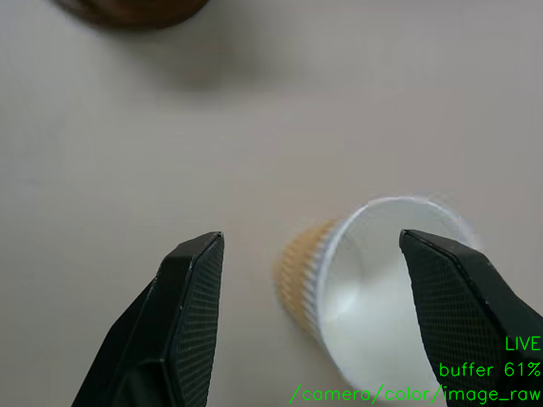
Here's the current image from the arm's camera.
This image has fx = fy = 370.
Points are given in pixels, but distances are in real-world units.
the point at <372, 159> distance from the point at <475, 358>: 7.2 inches.
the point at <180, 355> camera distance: 2.5 inches.
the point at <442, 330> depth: 3.1 inches.
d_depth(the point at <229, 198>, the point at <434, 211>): 2.3 inches.
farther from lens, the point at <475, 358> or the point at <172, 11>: The point at <172, 11>.
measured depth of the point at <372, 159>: 9.4 inches.
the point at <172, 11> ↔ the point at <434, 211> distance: 6.6 inches.
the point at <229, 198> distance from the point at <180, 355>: 5.8 inches.
